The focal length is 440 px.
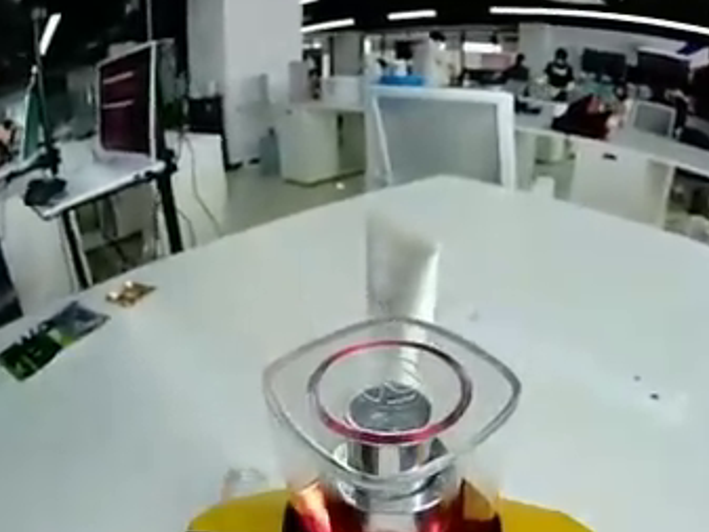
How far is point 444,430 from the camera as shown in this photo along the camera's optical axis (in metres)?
0.068

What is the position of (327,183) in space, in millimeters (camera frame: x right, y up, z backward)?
(-256, 758, -4072)

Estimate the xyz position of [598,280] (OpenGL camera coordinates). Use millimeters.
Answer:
(351, -17, -576)

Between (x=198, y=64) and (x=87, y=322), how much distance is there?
5041 mm

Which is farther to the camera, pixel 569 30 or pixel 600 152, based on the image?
pixel 569 30

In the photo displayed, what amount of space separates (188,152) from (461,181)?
1.445 m

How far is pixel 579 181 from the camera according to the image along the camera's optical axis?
6.832 feet

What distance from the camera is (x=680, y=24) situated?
3828mm

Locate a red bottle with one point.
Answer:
(390, 474)

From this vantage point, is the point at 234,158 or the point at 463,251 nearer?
the point at 463,251

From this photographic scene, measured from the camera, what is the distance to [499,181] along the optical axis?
1.206 m

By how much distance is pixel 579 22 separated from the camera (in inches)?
182.58

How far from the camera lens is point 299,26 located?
4674 millimetres

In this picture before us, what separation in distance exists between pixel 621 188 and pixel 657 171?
15.78 inches

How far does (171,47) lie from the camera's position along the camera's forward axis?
15.402 ft

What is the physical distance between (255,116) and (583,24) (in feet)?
14.103

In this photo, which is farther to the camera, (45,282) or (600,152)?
(600,152)

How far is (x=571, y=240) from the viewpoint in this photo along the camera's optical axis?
0.723 meters
